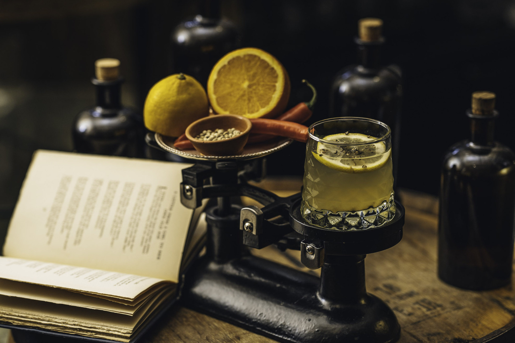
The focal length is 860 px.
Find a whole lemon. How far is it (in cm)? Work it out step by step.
Position in the image: (174, 105)
Edge pixels: (145, 126), (201, 85)
Size in the image = √((201 − 145)² + (126 − 85)²) = 69 px
True size ≈ 6.9 cm
Depth = focal length × true size / size in the image = 860 × 6.9 / 69 = 86.0 cm
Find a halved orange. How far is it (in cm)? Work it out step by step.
Position in the image: (249, 85)
Edge pixels: (207, 82), (289, 87)
Size in the image = √((289 − 207)² + (87 − 82)²) = 82 px
True size ≈ 8.2 cm
Depth = focal length × true size / size in the image = 860 × 8.2 / 82 = 86.0 cm
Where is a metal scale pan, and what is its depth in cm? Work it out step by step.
Position in the image: (244, 156)
Edge pixels: (147, 142), (288, 145)
Size in the image = √((288 − 147)² + (145 − 142)²) = 141 px
True size ≈ 13.7 cm
Depth = focal length × true size / size in the image = 860 × 13.7 / 141 = 83.6 cm
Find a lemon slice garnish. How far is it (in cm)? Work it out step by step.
Position in the image: (352, 153)
Edge pixels: (312, 152), (389, 155)
Size in the image = √((389 − 312)² + (155 − 152)²) = 77 px
True size ≈ 6.7 cm
Depth = focal length × true size / size in the image = 860 × 6.7 / 77 = 74.8 cm
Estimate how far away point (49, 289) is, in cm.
84.1
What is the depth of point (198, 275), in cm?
89.6
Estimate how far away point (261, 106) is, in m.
0.865
